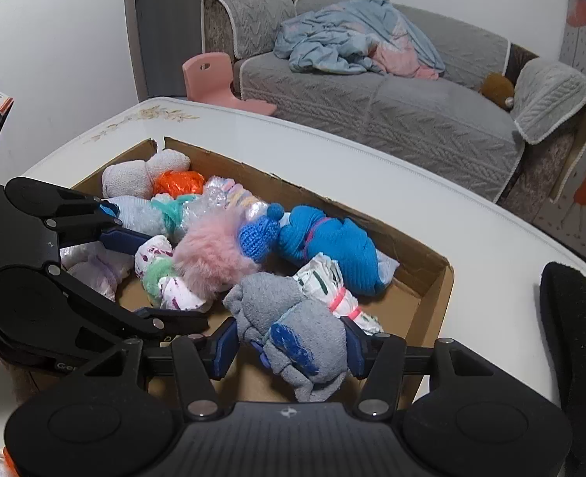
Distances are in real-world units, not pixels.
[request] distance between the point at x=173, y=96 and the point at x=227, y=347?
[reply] Roughly 246.2 centimetres.
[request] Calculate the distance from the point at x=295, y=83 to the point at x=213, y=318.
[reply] Roughly 106.5 centimetres.
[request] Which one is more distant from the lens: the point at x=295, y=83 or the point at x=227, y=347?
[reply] The point at x=295, y=83.
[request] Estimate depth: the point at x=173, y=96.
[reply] Roughly 202.9 centimetres.
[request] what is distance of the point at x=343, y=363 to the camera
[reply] Roughly 11.1 centimetres.
